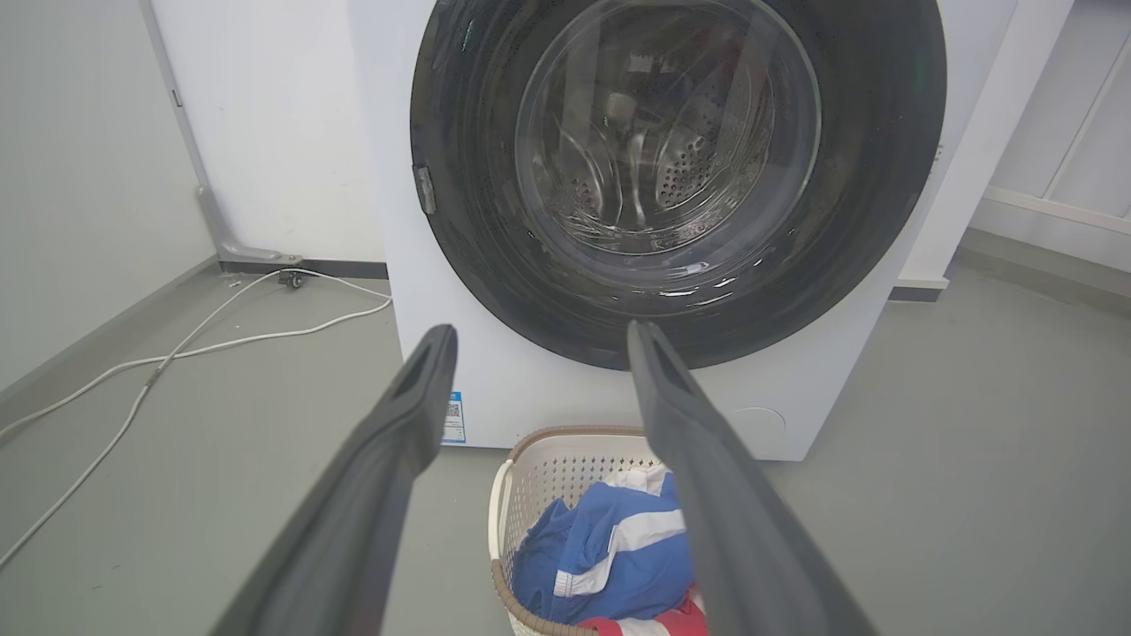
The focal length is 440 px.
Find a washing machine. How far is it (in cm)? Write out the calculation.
Location: (657, 157)
Edges: (383, 230), (917, 230)
Apparent size = 917 - 383 = 534 px
Real size: about 59.5 cm
Depth = focal length * real size / apparent size = 440 * 59.5 / 534 = 49.0 cm
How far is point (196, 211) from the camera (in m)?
1.052
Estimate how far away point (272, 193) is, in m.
1.079
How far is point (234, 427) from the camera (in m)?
0.737
